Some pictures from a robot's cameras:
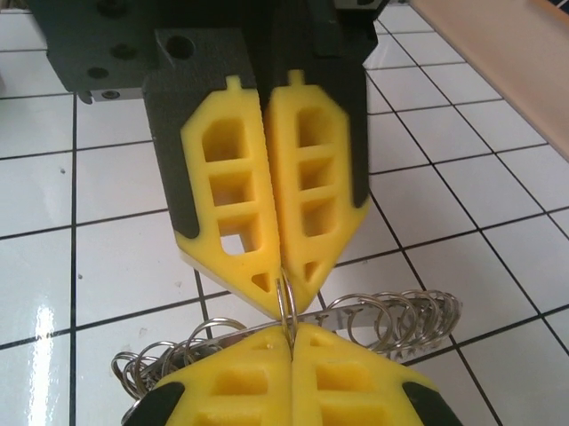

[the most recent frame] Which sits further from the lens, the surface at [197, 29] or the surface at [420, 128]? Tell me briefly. I'd go with the surface at [420, 128].
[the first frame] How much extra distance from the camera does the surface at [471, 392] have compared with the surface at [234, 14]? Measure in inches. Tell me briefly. It's 7.7 inches farther away.
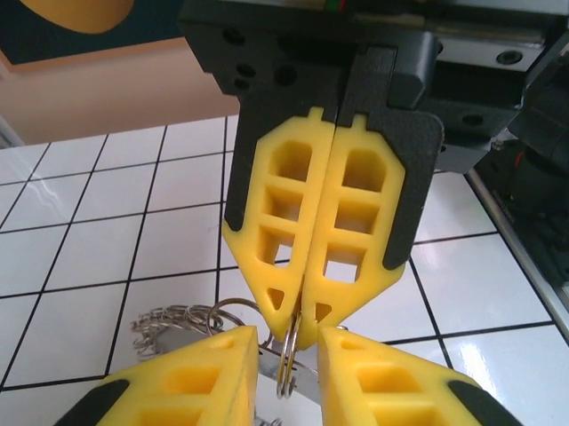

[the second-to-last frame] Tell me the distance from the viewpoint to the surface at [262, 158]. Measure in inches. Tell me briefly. It's 3.5 inches away.
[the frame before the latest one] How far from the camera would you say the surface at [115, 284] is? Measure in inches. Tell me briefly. It's about 11.6 inches away.
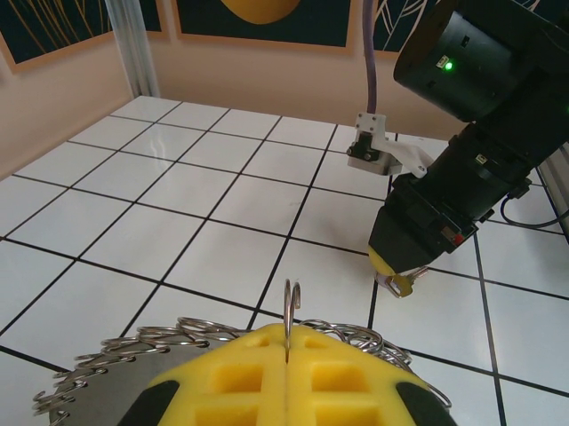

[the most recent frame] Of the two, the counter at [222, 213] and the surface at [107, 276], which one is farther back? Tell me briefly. the counter at [222, 213]
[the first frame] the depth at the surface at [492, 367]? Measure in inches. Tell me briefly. Maybe 11.6 inches.
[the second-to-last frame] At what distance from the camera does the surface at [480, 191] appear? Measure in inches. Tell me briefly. I'd say 15.8 inches.
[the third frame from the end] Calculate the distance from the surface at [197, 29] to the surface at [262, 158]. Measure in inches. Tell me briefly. 1.4 inches
